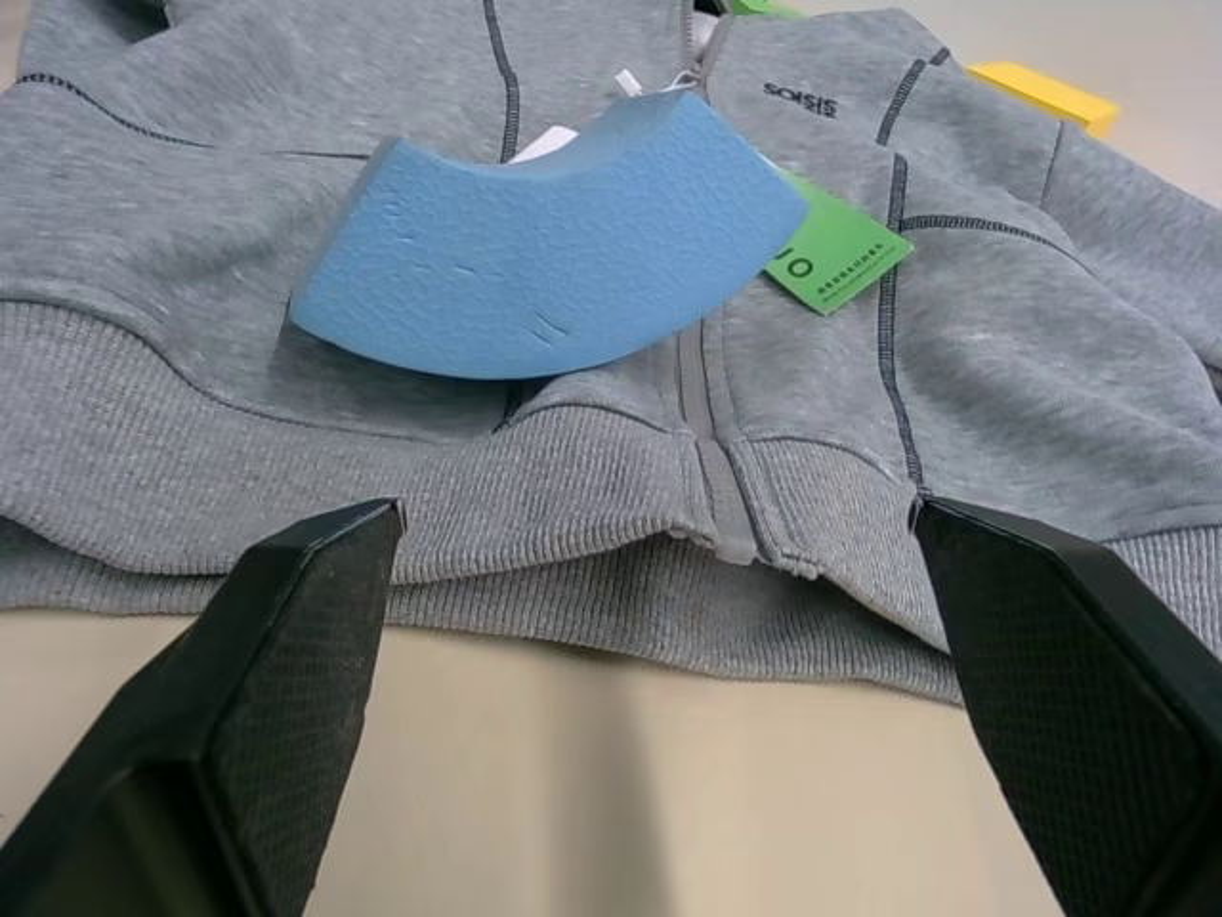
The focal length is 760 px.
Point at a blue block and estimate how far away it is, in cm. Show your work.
Location: (558, 262)
Opposite edges: (299, 287), (803, 199)
Apparent size = √((803 - 299)² + (287 - 199)²) = 512 px
Actual size ≈ 10.9 cm
Distance = focal length · actual size / apparent size = 760 · 10.9 / 512 = 16.2 cm
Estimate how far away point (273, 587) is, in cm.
6.9
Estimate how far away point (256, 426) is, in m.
0.14
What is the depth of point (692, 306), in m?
0.17
